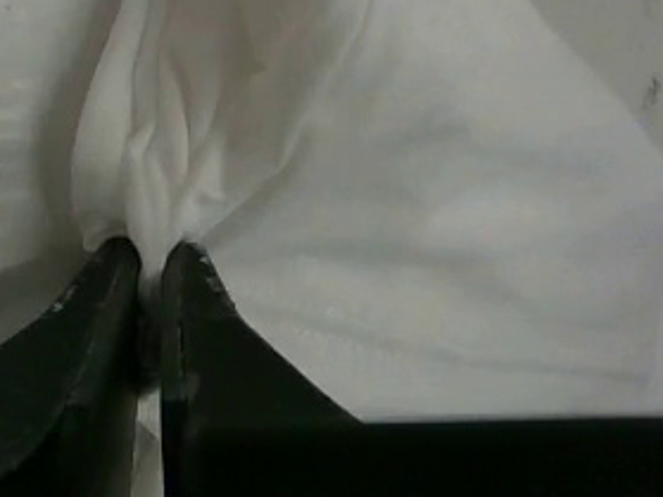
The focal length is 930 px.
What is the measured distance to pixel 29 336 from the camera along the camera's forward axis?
0.324ft

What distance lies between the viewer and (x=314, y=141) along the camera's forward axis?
6.28 inches

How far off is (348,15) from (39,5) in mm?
50

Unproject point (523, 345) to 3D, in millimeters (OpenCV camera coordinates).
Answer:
(46, 23, 242)

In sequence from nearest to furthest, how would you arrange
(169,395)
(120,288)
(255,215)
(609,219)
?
(169,395)
(120,288)
(255,215)
(609,219)

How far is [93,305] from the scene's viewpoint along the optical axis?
109 millimetres

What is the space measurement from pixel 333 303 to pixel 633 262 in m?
0.117

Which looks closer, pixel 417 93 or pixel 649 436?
pixel 649 436

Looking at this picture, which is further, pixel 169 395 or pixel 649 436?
pixel 169 395

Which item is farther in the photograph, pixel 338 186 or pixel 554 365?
pixel 554 365

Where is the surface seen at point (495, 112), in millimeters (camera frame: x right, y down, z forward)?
(32, -27, 192)

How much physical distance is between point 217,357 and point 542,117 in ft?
0.431

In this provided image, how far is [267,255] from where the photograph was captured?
0.168 m

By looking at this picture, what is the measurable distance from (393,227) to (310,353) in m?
0.030

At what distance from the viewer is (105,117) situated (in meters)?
0.143

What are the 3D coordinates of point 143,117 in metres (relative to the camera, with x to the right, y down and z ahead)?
(-0.030, -0.021, 0.147)

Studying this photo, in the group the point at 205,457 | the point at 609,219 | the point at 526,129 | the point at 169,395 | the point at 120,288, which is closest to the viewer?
the point at 205,457

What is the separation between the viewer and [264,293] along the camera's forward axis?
172 mm

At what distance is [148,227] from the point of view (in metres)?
0.143

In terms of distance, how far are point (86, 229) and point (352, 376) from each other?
2.81 inches

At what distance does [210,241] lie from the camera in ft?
0.511

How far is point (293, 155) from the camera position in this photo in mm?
157
